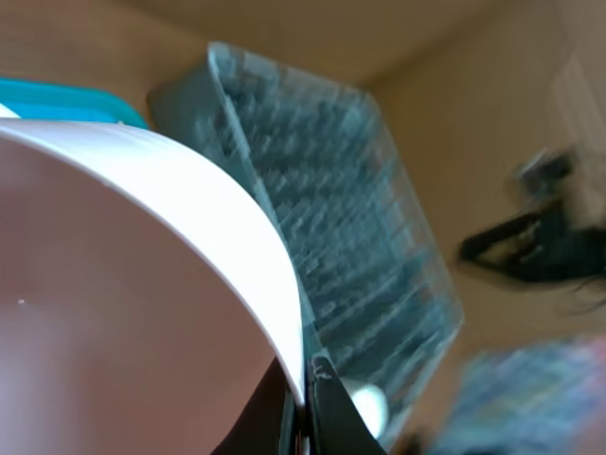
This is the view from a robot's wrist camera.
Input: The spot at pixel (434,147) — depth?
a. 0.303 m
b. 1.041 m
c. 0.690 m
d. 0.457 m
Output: b. 1.041 m
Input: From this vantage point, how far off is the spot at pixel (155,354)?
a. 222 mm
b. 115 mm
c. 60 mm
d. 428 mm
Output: b. 115 mm
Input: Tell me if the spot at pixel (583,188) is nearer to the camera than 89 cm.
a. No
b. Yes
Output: b. Yes
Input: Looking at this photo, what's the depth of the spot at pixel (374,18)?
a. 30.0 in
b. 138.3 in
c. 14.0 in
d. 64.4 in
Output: a. 30.0 in
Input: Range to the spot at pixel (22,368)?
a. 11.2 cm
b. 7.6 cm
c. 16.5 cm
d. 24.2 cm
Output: a. 11.2 cm
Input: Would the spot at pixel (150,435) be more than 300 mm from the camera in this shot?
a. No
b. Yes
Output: a. No
